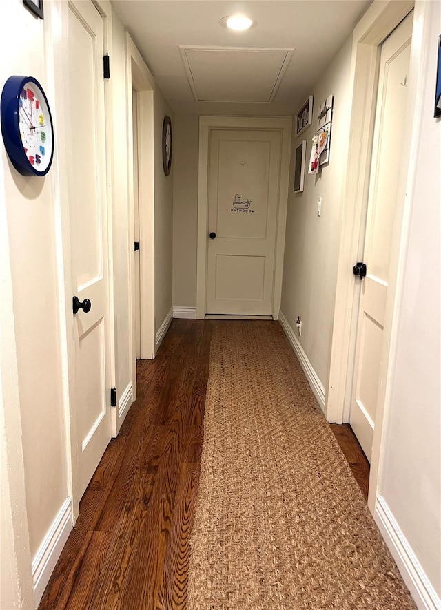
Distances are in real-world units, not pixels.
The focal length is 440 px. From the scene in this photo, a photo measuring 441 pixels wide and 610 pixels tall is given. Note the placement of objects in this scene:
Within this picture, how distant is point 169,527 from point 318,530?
579 millimetres

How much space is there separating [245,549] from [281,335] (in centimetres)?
281

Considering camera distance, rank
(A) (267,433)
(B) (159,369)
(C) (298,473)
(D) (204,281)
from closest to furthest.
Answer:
(C) (298,473)
(A) (267,433)
(B) (159,369)
(D) (204,281)

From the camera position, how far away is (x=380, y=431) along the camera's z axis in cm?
169

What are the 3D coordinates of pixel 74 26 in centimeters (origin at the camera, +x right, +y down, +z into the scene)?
(-55, -104, 163)

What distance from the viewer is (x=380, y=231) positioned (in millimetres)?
2121

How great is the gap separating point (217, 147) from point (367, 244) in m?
2.81

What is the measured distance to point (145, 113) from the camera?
3.12 m

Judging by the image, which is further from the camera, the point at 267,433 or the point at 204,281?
the point at 204,281

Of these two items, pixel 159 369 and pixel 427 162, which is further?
pixel 159 369

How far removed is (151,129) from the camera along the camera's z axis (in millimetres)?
3154

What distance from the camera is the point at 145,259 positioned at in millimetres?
3402

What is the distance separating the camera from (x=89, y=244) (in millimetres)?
1853

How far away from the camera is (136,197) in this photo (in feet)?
10.7

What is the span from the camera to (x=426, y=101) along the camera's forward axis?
4.56 ft

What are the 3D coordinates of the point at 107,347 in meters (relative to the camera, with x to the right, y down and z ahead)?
(-0.56, 0.21, 2.17)

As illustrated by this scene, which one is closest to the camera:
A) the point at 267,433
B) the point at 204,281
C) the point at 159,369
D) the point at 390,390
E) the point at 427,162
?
the point at 427,162

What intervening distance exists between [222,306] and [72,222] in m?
3.44

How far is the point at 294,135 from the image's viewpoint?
4246 mm

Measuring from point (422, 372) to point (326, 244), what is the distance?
1.47 metres

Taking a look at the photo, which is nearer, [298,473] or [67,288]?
[67,288]

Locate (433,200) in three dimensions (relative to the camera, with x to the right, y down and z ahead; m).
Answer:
(0.65, -0.32, 1.33)

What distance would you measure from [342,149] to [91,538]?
2223 millimetres
